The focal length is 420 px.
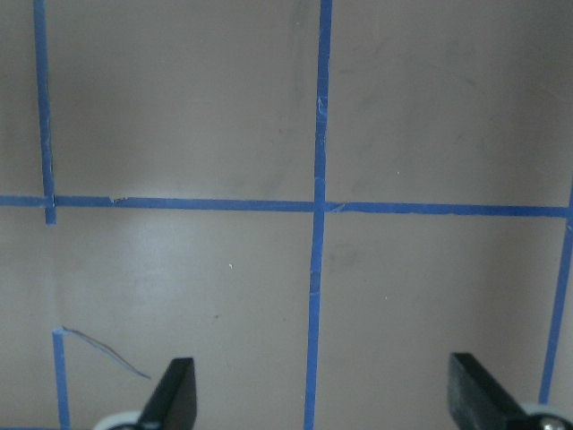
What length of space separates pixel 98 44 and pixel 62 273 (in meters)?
0.211

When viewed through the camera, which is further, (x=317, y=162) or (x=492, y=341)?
(x=492, y=341)

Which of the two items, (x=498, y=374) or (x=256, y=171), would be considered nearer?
(x=256, y=171)

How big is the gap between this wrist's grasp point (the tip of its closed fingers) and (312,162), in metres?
0.241

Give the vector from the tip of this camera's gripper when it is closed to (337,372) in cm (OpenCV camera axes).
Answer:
(3.8, 9.9, 25.4)

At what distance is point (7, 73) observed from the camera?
1.178ft

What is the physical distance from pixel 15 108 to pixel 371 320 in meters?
0.377

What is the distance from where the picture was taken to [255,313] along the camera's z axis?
40.2 centimetres

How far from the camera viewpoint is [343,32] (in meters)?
0.358

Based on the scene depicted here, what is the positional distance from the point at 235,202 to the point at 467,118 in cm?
22.3

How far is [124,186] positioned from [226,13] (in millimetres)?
176

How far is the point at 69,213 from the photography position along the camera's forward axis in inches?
15.02

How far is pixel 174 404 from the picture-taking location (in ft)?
0.391

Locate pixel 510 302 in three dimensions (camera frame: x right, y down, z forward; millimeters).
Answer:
(216, 85, 403)

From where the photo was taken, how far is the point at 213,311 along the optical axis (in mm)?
401

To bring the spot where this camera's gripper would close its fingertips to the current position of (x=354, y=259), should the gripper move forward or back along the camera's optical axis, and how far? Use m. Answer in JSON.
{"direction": "forward", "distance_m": 0.233}

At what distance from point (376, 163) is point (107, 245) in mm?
259

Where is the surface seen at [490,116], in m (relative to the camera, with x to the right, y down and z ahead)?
(0.180, -0.088, 0.372)

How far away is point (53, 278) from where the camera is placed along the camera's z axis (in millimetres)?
392

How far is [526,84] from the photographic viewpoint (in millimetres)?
367

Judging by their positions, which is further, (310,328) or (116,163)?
(310,328)

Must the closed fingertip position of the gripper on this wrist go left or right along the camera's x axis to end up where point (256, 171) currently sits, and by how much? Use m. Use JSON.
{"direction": "left", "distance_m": 0.041}

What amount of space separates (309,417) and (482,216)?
261mm

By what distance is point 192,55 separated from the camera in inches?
14.14

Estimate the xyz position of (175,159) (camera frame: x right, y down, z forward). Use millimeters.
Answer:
(-101, -50, 375)
